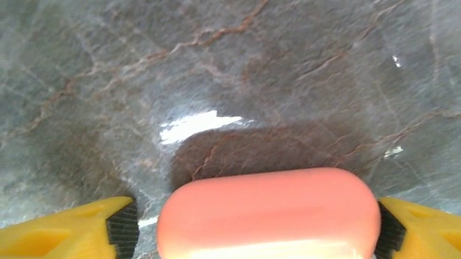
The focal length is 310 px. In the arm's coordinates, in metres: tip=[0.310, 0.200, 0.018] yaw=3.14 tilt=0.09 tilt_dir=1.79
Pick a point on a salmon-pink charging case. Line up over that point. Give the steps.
Salmon-pink charging case: at (289, 228)
Going straight down, the gripper lands at: (253, 211)
Gap right in the image ≈ 0.008 m
Gap up in the image ≈ 0.014 m (as if seen from straight overhead; perspective puts the point's pixel below the landing spot)
Image right, in the arm's axes = (cos(yaw), sin(yaw)) = (cos(3.14), sin(3.14)) = (-1.000, 0.002)
Image up, in the arm's axes = (-sin(yaw), cos(yaw)) = (-0.002, -1.000)
Move = gap right * image right + gap up * image up = 0.008 * (-1.000, 0.002) + 0.014 * (-0.002, -1.000) = (-0.008, -0.014) m
New position = tip + move = (0.310, 0.200) + (-0.008, -0.014) = (0.302, 0.186) m
Length of the move = sqrt((-0.008)^2 + (-0.014)^2) = 0.016 m
Already lined up (within 0.02 m)? 0.016 < 0.02, so yes
